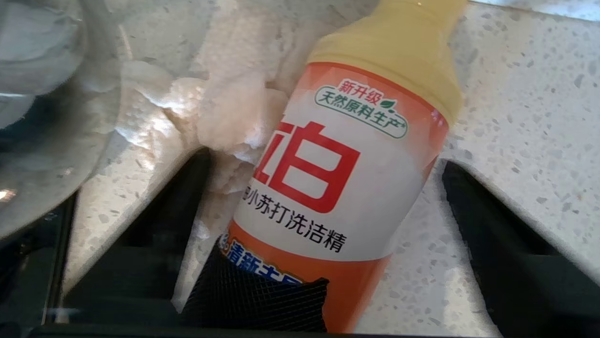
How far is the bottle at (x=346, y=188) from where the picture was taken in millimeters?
Roughly 80mm from the viewpoint.

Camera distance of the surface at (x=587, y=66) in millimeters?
The surface at (x=587, y=66) sits about 151mm away.

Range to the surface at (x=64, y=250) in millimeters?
Approximately 134mm.

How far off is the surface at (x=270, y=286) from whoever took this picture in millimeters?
Estimated at 77mm.

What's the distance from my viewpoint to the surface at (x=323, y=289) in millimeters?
Roughly 79mm.

